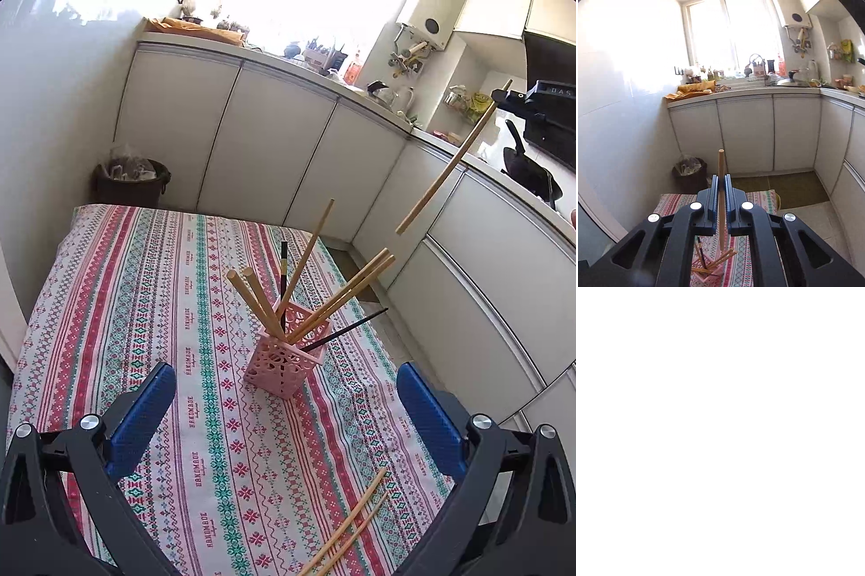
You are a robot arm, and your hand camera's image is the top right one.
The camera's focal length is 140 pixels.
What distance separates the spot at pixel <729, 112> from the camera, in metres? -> approximately 0.952 metres
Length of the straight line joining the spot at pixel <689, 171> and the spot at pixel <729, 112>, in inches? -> approximately 21.3 inches
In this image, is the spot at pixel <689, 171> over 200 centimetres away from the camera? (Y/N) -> N
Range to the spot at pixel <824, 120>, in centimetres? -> approximately 78.4 centimetres
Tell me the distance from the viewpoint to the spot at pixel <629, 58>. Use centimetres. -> approximately 54.4 centimetres
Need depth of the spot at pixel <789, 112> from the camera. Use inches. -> approximately 34.3 inches
